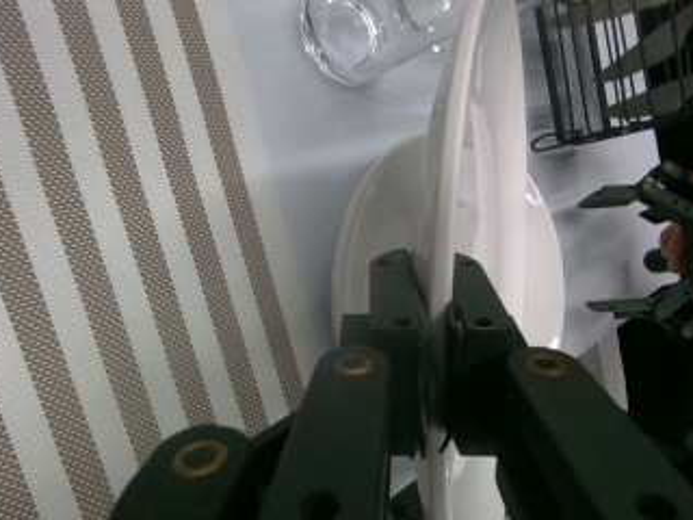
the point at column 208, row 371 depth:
22 centimeters
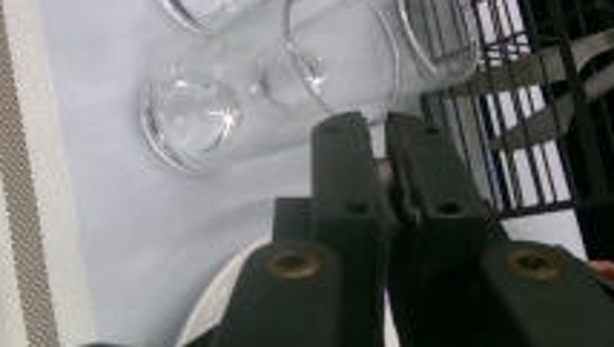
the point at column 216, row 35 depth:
25 centimeters
